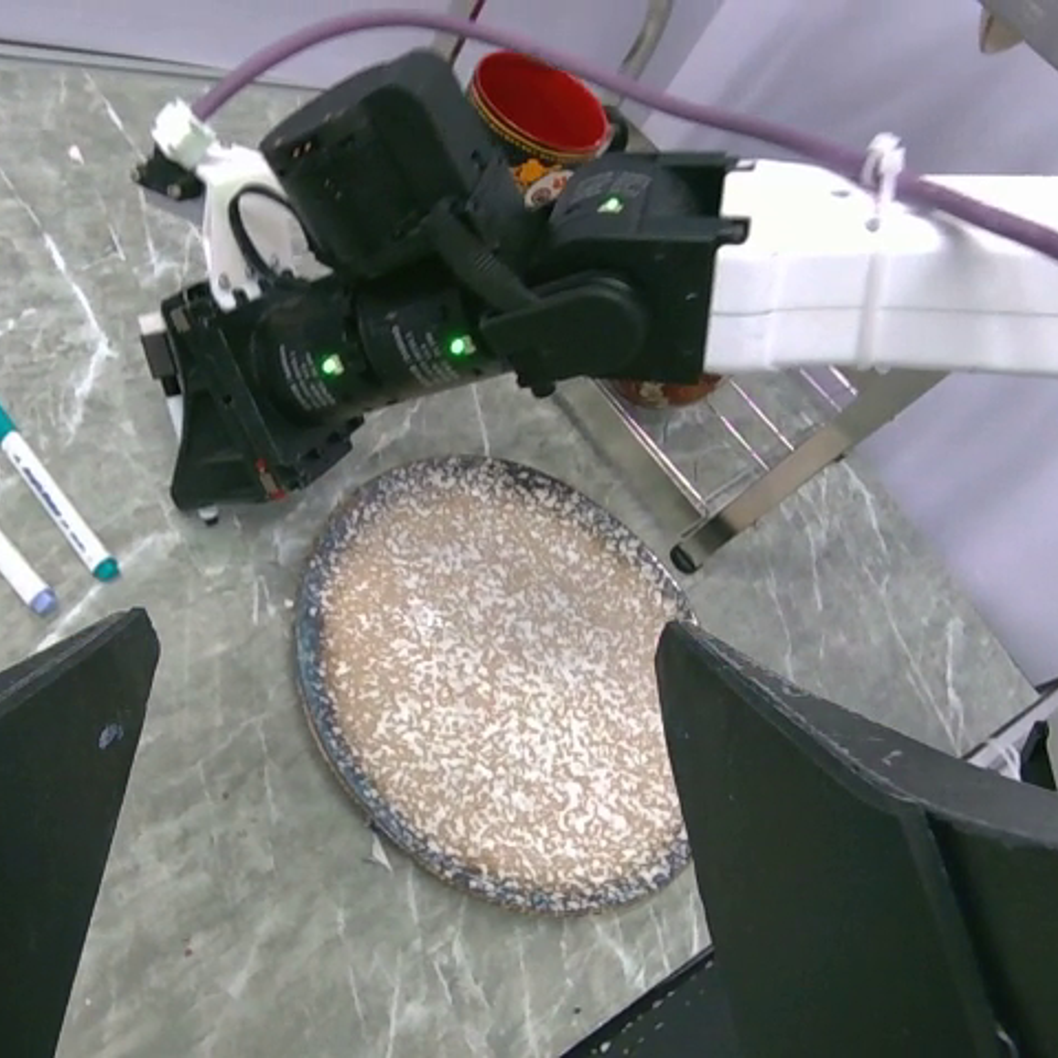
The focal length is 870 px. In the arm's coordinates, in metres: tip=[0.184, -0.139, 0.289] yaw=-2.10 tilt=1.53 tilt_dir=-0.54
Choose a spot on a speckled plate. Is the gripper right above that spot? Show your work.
Speckled plate: at (488, 686)
Spot straight below the gripper: (143, 944)
Error right in the image ≈ 0.153 m
Error up in the image ≈ 0.146 m
Image right, in the arm's axes = (cos(yaw), sin(yaw)) = (cos(-2.10), sin(-2.10)) = (-0.505, -0.863)
Image up, in the arm's axes = (-sin(yaw), cos(yaw)) = (0.863, -0.505)
Move = error right × image right + error up × image up = 0.153 × (-0.505, -0.863) + 0.146 × (0.863, -0.505) = (0.049, -0.206) m
Target = tip + move = (0.184, -0.139) + (0.049, -0.206) = (0.233, -0.345) m
Length of the move = √(0.049² + (-0.206)²) = 0.212 m
Lined up (within 0.02 m)? 0.212 ≥ 0.02, so no
